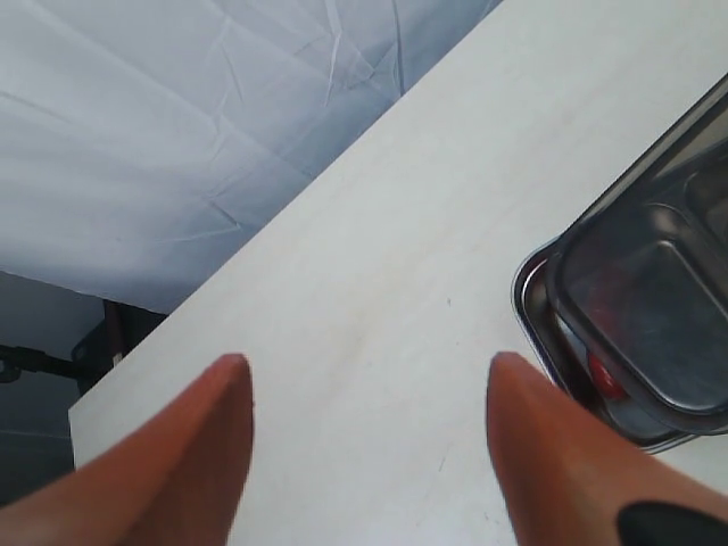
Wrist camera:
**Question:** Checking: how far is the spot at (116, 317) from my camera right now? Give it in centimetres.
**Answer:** 107.2

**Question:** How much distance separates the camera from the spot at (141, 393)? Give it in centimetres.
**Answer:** 68.4

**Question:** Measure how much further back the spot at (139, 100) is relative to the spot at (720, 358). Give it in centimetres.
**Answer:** 20.0

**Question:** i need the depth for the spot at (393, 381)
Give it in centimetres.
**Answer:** 50.7

